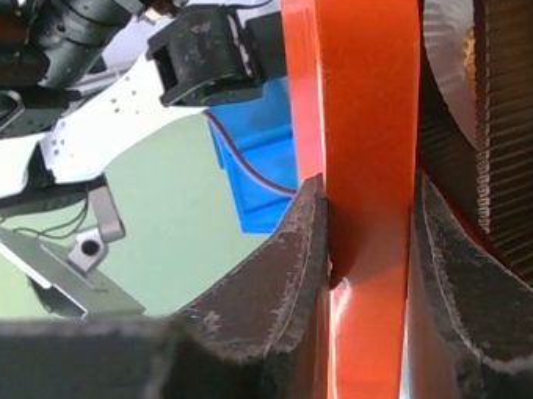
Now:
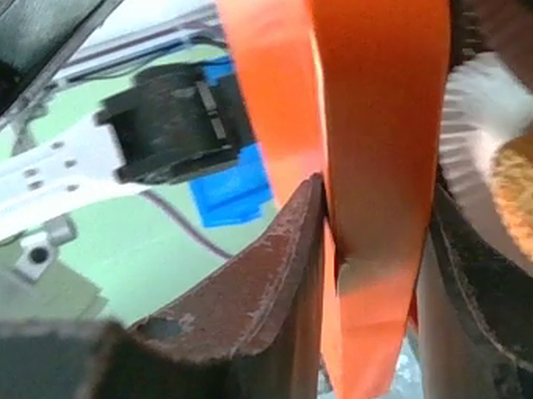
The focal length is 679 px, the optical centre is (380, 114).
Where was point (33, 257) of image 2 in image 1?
[85, 249]
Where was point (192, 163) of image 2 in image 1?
[222, 81]
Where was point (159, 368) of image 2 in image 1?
on the gripper
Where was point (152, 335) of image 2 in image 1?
on the gripper
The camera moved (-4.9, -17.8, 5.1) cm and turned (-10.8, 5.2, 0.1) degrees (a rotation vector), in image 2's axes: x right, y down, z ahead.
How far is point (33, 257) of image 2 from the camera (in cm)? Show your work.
In image 1: (85, 249)
Lens distortion: small
Without the rotation = (85, 249) rotated by (10.8, -5.2, -0.1) degrees = (15, 123)
Disparity in y = 123 - 257 = -134 px
Pixels from centre = 123 - 114 = 9 px
Depth = (focal length * move down - pixels from centre * move ahead) / disparity = (679 * (-17.8) - 9 * 5.1) / (-134) = (-12086.2 - 45.9) / (-134) = -12132.1 / (-134) = 90.5 cm
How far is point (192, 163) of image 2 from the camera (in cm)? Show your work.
In image 1: (222, 81)
Lens distortion: small
Without the rotation = (222, 81) rotated by (10.8, -5.2, -0.1) degrees = (150, -52)
Disparity in y = -52 - 163 = -215 px
Pixels from centre = -52 - 114 = -166 px
Depth = (focal length * move down - pixels from centre * move ahead) / disparity = (679 * (-17.8) - (-166) * 5.1) / (-215) = (-12086.2 - (-846.6)) / (-215) = -11239.6 / (-215) = 52.3 cm
